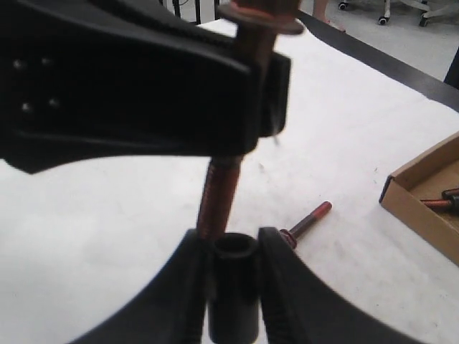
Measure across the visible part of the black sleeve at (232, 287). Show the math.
Actual span ~ 1.5 cm
Endpoints: (210, 287), (259, 289)
Span in pixels = sqrt((259 - 210)**2 + (289 - 287)**2) = 49 px
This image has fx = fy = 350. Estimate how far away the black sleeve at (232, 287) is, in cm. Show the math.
Depth = focal length * actual span / span in pixels = 350 * 1.5 / 49 = 10.7 cm
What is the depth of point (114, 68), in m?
0.08
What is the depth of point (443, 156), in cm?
38.6
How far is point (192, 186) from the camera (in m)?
0.39
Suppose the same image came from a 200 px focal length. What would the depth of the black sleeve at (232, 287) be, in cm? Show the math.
Depth = focal length * actual span / span in pixels = 200 * 1.5 / 49 = 6.1 cm
